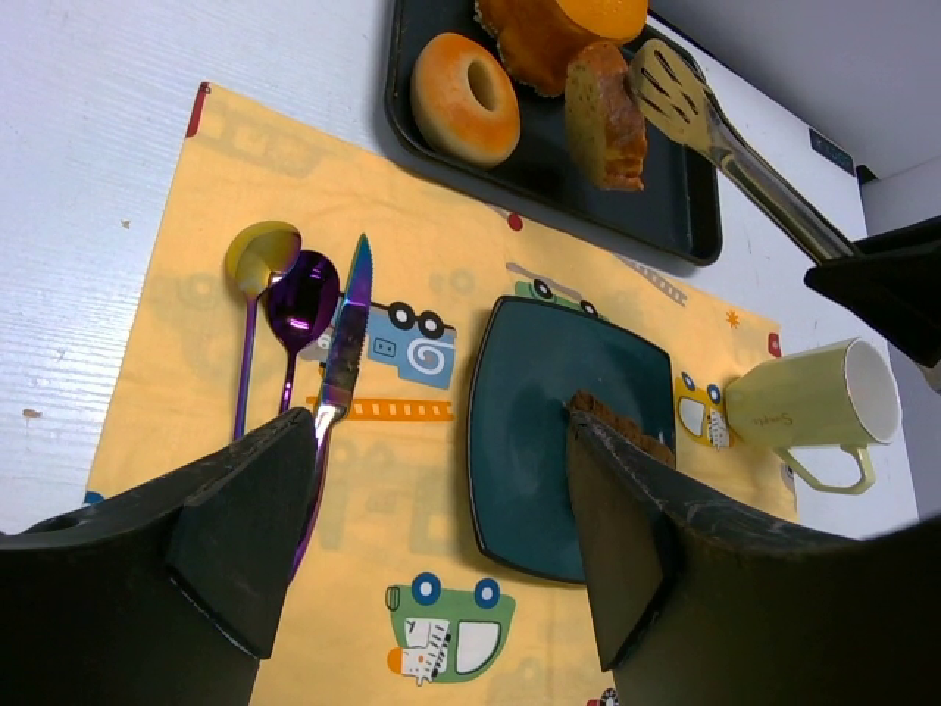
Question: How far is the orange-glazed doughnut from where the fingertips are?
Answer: 29.8 centimeters

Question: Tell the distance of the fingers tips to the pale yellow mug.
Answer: 39.4 centimeters

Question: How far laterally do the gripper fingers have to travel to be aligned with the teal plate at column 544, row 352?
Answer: Right: 6.3 centimeters

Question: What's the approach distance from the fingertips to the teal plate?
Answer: 17.4 centimeters

